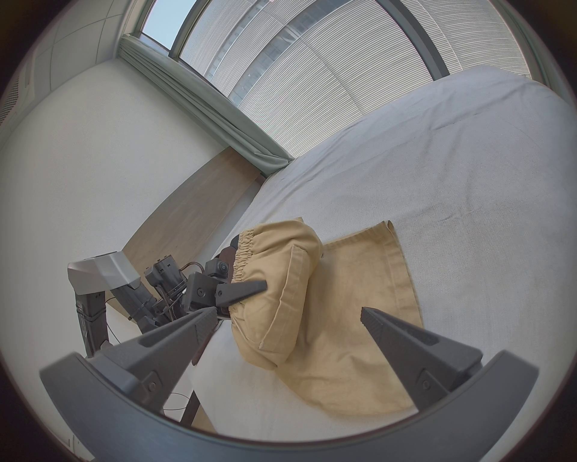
> Give me the range from the camera to the point at column 405, row 162. Measure in m. Digits only.
0.295
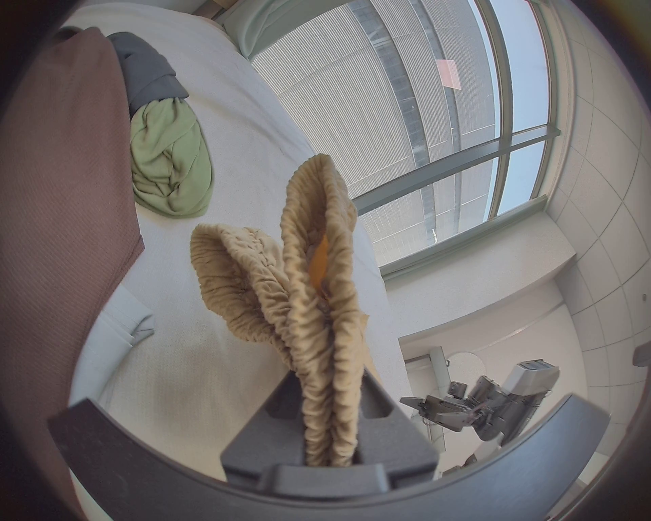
> Give me the range from the camera to the point at column 448, row 274. Measure in m. Digits only.
1.783
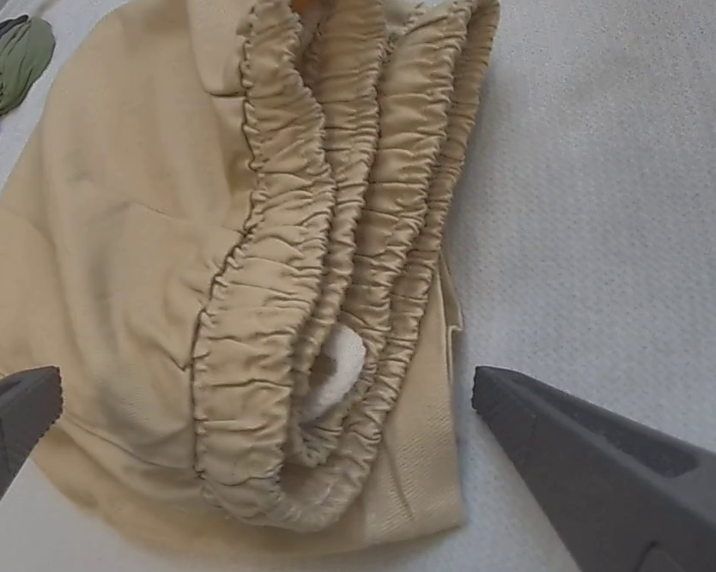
> Give me the range from the camera to the point at column 501, row 114. Measure in m. Digits only.
0.125
